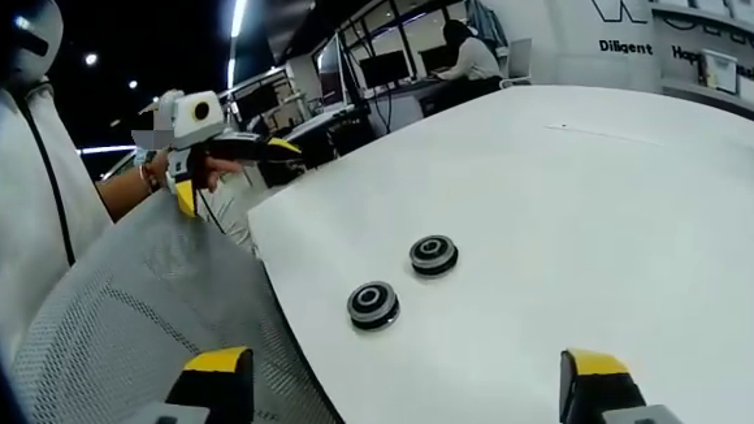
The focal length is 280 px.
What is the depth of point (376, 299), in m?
0.216
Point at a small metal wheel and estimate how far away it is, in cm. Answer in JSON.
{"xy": [373, 304], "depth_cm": 21.3}
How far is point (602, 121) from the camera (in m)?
0.449
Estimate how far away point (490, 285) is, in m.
0.216
